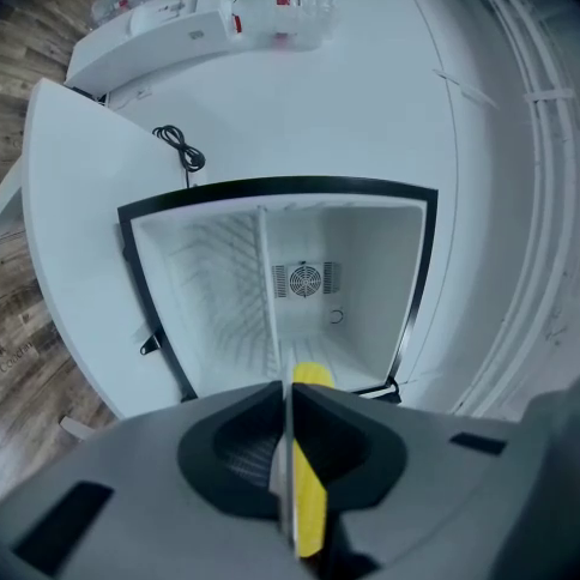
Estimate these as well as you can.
The width across the fan works out to 3.0 inches.
The depth at the fan is 17.3 inches.
